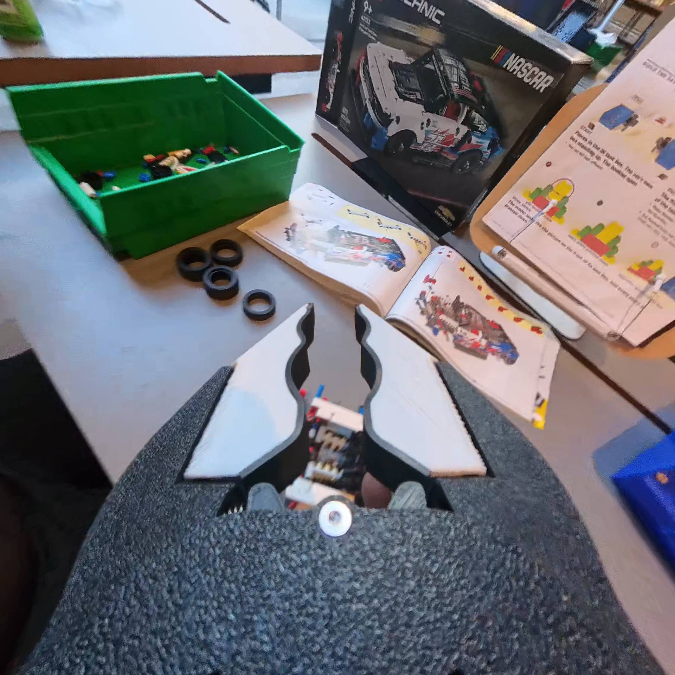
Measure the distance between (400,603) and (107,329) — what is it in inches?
15.47

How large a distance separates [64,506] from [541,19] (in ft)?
9.661

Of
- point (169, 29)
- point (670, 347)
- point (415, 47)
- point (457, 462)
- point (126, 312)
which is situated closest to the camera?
point (457, 462)

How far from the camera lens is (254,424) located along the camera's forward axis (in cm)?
7.4

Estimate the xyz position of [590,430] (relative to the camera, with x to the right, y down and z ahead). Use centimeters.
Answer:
(36.0, 13.2, 40.3)

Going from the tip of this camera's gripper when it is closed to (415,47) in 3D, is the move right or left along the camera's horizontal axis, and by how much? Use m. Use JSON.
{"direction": "right", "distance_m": 0.129}

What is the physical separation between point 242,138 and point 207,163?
0.076 metres

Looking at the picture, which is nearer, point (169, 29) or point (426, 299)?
point (426, 299)

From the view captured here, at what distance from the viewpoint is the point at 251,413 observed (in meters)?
0.077

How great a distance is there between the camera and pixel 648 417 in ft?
1.447

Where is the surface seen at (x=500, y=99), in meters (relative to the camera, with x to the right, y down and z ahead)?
(0.239, -0.349, 0.415)

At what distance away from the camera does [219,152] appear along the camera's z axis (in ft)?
1.661

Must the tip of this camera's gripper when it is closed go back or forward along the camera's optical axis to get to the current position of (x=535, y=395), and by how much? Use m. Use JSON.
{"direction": "forward", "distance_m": 0.260}

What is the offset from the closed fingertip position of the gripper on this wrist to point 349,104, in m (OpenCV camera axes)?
(0.027, -0.488, 0.458)

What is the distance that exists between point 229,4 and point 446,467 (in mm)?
1126

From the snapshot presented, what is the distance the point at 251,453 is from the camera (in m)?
0.067

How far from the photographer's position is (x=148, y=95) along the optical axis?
415mm

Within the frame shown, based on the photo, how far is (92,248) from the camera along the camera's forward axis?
14.48 inches

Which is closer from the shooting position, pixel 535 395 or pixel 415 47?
pixel 535 395

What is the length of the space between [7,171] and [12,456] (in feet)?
1.265

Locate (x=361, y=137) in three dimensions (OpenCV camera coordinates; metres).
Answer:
(0.053, -0.444, 0.627)

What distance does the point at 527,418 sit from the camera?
39.0 cm

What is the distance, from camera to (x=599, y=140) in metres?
0.370

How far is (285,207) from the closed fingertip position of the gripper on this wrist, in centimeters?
39.3

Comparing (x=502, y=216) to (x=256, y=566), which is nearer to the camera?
(x=256, y=566)

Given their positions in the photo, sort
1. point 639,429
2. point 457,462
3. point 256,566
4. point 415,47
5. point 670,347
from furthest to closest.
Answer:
1. point 415,47
2. point 639,429
3. point 670,347
4. point 457,462
5. point 256,566

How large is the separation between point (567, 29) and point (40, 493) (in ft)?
6.656
